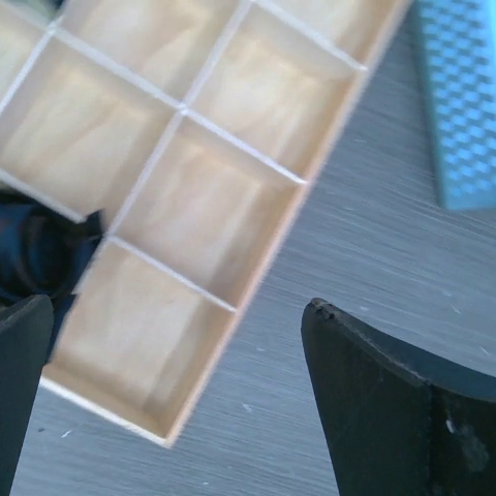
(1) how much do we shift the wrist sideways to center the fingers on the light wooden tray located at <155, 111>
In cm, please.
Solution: 1.8 cm to the left
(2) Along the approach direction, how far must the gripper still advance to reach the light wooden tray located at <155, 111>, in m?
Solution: 0.243 m
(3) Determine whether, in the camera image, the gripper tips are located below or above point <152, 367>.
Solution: above
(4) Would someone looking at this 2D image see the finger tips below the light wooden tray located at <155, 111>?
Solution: yes
